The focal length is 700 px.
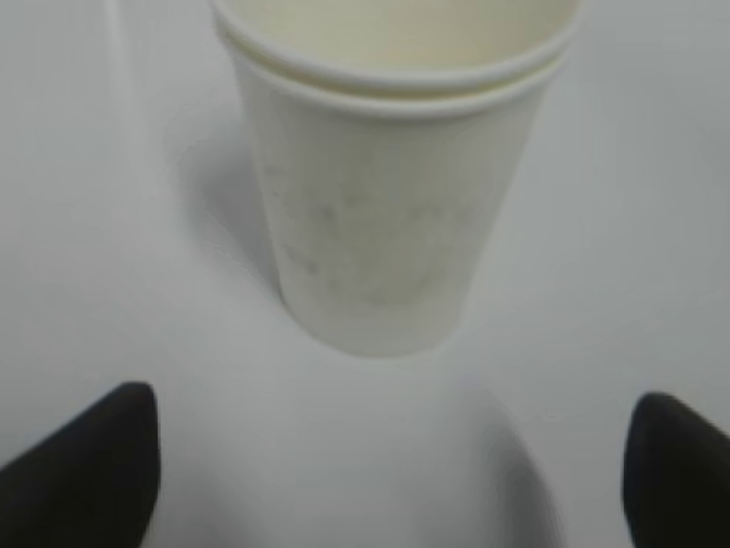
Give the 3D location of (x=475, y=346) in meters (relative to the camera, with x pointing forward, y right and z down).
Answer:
(0.179, 0.028, 0.018)

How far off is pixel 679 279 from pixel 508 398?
0.069 m

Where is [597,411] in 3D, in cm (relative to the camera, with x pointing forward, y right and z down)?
(16.7, 5.5, 3.2)

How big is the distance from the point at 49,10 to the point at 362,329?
0.688 feet

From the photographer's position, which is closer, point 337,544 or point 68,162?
point 337,544

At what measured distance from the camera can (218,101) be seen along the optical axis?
249mm

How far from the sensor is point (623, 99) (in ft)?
0.869

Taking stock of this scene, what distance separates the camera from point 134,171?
218 millimetres

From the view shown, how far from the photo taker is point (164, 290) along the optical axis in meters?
0.186

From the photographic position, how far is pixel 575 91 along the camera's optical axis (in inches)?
10.53

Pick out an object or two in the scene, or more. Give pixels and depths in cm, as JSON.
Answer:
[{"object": "cup", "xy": [395, 172], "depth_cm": 12.6}]

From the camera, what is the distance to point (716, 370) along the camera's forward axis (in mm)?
178

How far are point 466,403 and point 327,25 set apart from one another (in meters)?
0.092

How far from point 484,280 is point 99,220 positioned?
0.109 m

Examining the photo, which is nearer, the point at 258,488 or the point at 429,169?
the point at 429,169

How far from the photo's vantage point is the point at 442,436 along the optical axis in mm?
160

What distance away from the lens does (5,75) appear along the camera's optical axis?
9.87 inches

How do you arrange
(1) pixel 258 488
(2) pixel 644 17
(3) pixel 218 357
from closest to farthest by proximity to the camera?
(1) pixel 258 488
(3) pixel 218 357
(2) pixel 644 17
